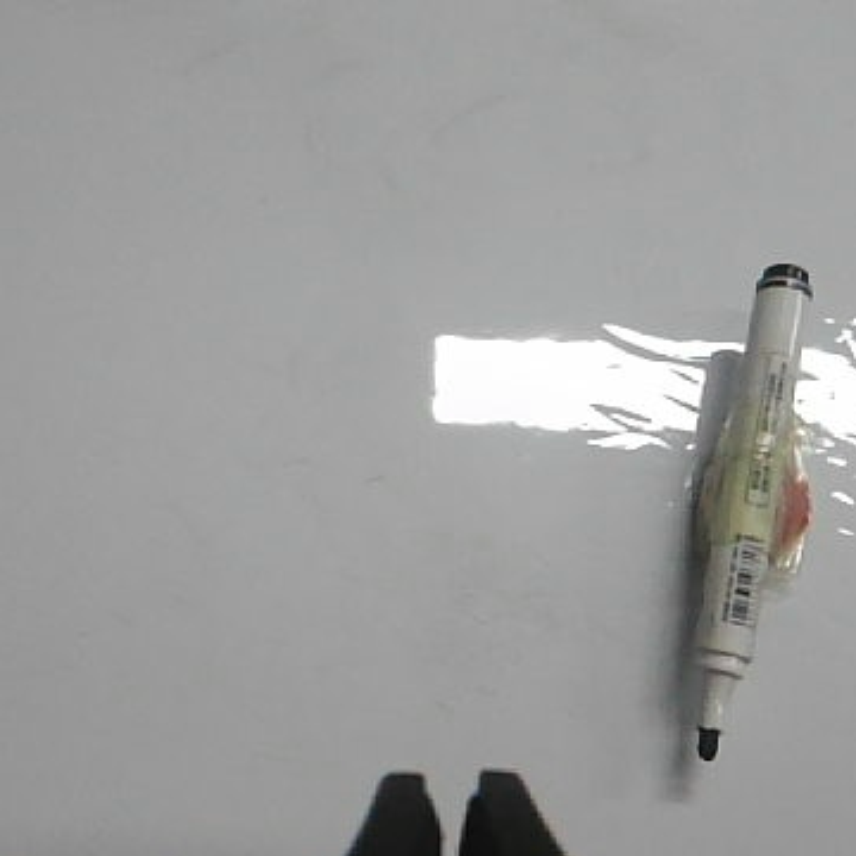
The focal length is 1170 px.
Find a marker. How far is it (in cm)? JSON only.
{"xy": [735, 505], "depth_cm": 32.5}
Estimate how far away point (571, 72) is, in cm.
38.8
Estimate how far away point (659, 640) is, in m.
0.328
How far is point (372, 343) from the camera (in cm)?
35.3
